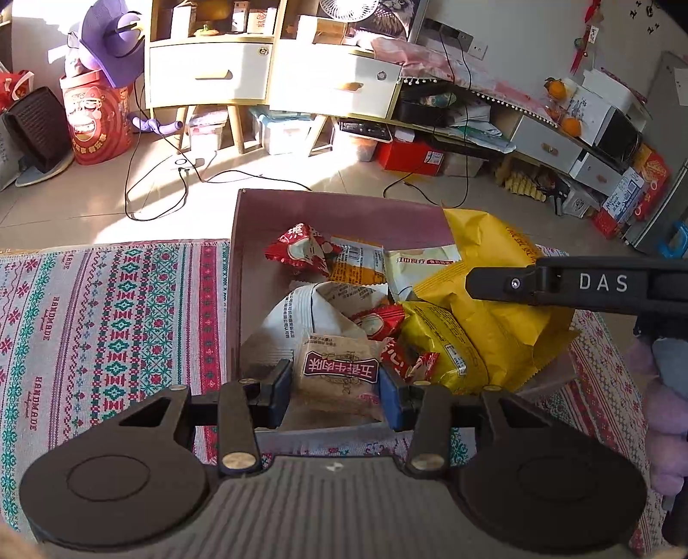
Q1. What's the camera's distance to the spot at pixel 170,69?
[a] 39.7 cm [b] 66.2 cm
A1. b

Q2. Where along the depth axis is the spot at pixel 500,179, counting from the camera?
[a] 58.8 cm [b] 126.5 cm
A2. b

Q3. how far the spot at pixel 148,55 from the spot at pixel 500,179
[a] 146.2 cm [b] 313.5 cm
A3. a

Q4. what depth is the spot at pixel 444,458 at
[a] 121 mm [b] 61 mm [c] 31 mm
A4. b

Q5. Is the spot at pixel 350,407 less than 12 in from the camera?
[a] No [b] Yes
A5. b

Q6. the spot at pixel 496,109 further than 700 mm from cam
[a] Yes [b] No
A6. a

